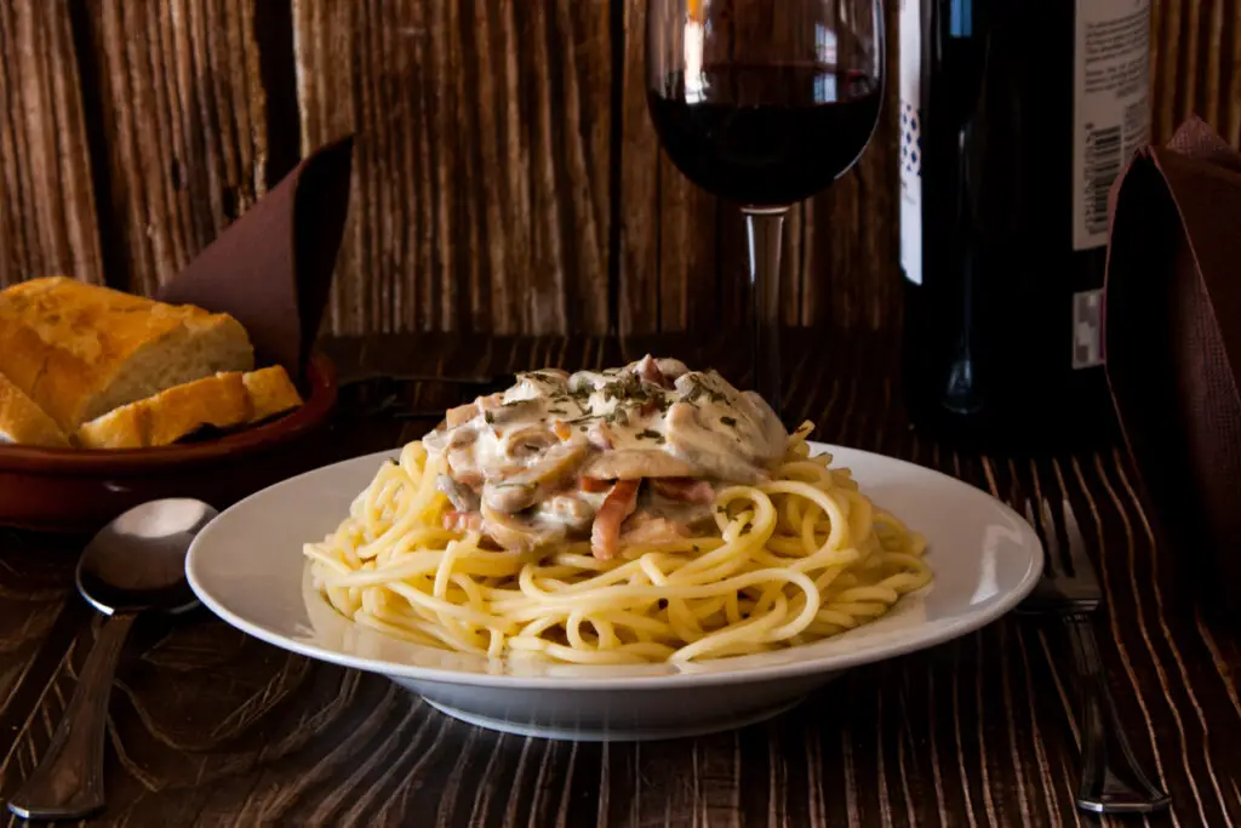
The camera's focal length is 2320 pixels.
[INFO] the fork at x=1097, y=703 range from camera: 0.618 metres.
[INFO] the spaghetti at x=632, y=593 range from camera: 0.636 metres.
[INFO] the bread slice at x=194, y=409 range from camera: 0.805 metres.
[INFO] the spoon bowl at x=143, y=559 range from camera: 0.735 metres.
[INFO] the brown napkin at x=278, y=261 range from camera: 0.883 metres.
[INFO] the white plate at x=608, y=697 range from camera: 0.589 metres.
